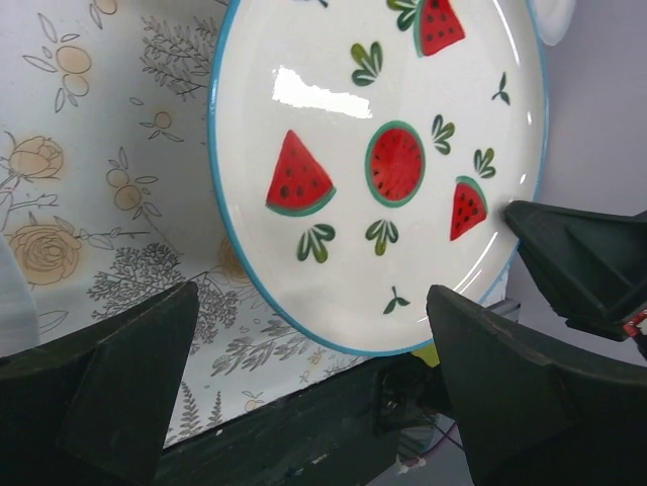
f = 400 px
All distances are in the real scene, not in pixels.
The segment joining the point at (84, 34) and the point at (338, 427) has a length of 0.322 metres.
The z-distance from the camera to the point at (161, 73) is 0.191 metres.
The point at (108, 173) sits 0.180 metres from the camera.
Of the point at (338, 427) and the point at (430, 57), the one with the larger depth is the point at (338, 427).
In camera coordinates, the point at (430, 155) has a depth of 0.203 metres.
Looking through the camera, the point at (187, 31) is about 0.197 metres away.
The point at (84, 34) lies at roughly 0.166 metres from the camera.
